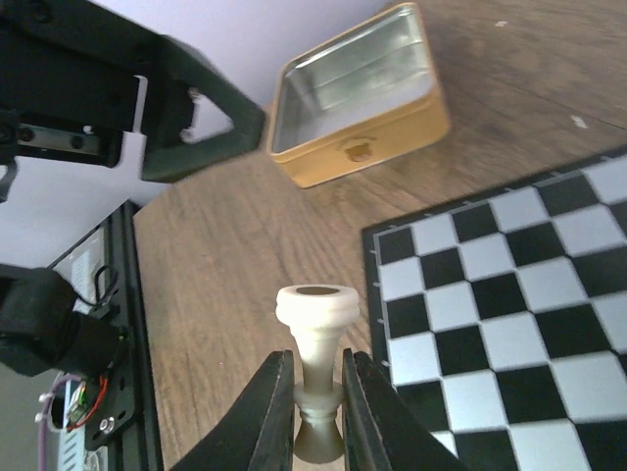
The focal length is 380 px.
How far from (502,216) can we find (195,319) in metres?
0.319

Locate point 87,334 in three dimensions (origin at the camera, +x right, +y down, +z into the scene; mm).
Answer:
(-236, 104, 400)

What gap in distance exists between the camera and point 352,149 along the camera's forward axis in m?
0.389

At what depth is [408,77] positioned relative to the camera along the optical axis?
1.512 ft

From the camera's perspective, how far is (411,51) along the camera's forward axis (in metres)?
0.474

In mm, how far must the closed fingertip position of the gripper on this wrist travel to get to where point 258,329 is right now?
281

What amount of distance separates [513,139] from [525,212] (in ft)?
0.301

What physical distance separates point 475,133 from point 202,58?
0.929ft

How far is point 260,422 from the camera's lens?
0.061 metres

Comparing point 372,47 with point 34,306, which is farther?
point 372,47

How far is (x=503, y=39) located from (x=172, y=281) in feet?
1.541

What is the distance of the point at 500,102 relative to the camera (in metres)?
0.365

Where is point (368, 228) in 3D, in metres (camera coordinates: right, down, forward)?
(0.051, -0.007, 0.343)

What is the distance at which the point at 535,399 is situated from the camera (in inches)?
8.45

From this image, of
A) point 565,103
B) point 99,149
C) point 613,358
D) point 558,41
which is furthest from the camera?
point 558,41

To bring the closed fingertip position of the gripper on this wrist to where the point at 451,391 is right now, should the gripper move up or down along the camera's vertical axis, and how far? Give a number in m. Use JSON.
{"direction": "down", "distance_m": 0.063}

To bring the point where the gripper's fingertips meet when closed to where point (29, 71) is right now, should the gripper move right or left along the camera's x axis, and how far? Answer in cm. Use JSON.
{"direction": "left", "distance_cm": 10.8}

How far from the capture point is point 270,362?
0.278ft

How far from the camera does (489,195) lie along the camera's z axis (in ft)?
0.982

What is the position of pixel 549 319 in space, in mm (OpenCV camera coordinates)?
(146, 52, 233)

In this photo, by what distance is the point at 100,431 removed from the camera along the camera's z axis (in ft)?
1.261

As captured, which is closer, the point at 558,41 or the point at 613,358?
the point at 613,358

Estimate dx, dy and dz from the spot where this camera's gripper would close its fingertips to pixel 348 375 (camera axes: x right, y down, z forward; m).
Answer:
(0.006, -0.004, -0.013)

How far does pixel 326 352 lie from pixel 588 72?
1.263ft

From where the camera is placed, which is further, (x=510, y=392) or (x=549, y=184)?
(x=549, y=184)

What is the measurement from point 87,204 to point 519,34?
666 mm

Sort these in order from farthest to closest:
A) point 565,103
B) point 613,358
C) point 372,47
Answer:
point 372,47
point 565,103
point 613,358
